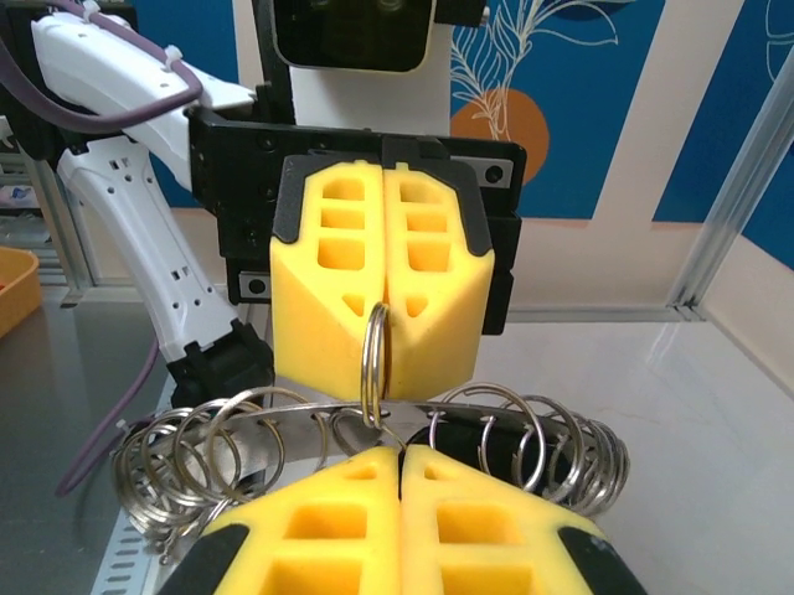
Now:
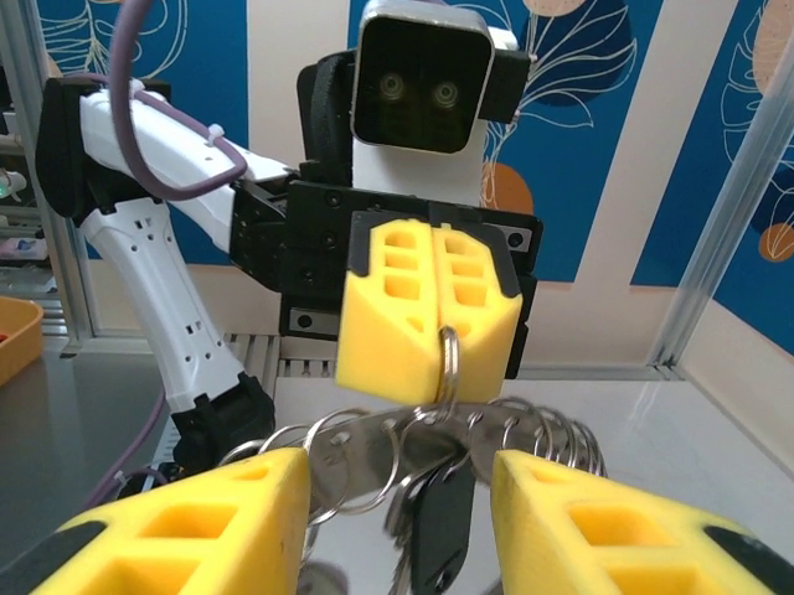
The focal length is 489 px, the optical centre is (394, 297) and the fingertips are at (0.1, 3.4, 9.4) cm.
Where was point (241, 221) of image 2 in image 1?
[199, 154]
